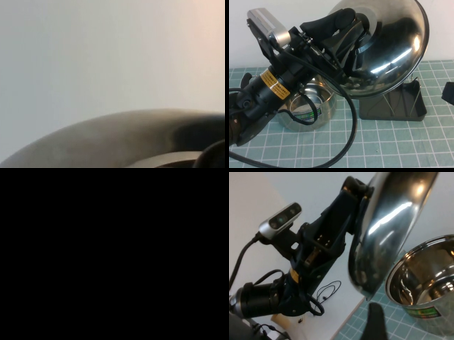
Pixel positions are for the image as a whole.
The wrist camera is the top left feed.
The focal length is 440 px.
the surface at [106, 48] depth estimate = 48.0 centimeters
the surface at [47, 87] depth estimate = 45.2 centimeters
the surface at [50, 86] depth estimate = 45.5 centimeters
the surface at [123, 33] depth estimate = 48.7 centimeters
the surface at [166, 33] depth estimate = 51.6 centimeters
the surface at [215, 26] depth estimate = 54.8 centimeters
